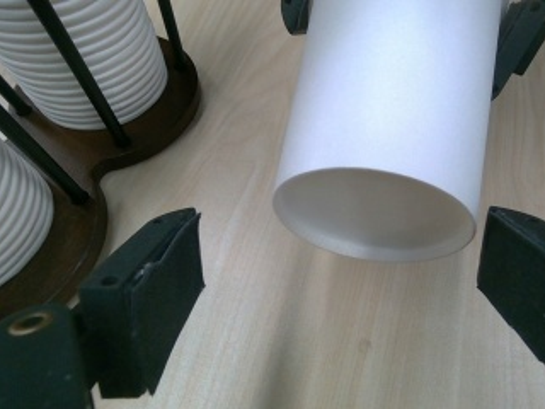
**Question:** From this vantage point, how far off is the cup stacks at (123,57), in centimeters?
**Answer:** 18.9

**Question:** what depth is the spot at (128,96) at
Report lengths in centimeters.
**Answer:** 20.3

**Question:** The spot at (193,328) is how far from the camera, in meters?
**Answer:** 0.169

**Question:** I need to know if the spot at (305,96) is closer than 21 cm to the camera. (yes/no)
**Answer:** yes

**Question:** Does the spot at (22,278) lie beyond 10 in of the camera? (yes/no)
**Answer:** no

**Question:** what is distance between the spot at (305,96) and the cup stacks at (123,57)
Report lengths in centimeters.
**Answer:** 13.1

